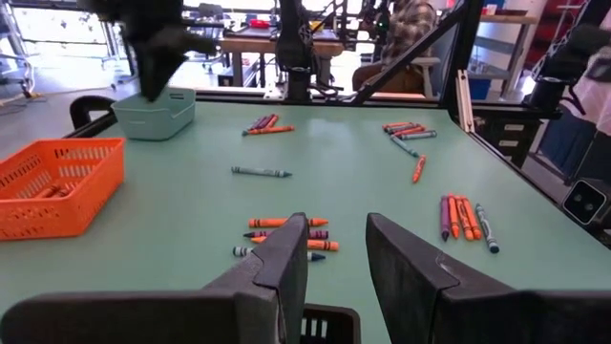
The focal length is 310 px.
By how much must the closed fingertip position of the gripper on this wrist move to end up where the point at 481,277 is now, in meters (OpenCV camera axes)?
(0.025, 0.002, -0.047)

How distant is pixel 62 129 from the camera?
238.9 cm

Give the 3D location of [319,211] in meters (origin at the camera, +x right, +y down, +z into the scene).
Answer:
(0.014, 0.048, 0.405)

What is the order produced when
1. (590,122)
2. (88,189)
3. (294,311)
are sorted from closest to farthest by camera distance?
(294,311)
(88,189)
(590,122)

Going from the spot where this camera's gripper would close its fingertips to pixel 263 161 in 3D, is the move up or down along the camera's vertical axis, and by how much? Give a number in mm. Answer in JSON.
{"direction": "up", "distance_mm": 42}

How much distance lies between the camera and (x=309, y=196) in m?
0.43

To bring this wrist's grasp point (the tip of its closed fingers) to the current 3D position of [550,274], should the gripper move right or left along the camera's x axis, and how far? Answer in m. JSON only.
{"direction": "right", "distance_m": 0.249}

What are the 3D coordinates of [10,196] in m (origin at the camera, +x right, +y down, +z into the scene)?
(-0.350, 0.025, 0.359)

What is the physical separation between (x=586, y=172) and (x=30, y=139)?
3.93 metres

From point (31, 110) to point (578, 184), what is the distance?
369.4 centimetres

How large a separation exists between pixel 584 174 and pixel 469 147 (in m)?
2.21

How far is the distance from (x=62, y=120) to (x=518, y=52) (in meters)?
4.62

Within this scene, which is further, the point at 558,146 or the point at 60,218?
the point at 558,146

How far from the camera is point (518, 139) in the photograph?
0.78 meters

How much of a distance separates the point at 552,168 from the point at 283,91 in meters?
2.62

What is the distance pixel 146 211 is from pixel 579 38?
874 mm

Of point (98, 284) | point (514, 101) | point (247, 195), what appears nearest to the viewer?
point (98, 284)

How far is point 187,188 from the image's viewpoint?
17.18 inches

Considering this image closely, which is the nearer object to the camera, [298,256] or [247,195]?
[298,256]

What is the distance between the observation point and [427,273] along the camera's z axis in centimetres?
6.4

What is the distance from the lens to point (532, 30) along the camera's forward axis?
3392 mm

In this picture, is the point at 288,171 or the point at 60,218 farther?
the point at 288,171

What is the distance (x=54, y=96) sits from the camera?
10.235ft

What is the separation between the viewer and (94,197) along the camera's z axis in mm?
357

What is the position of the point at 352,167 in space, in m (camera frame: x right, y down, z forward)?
(0.072, -0.012, 0.504)

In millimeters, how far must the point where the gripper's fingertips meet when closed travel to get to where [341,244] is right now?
256

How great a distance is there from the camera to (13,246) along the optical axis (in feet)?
1.08
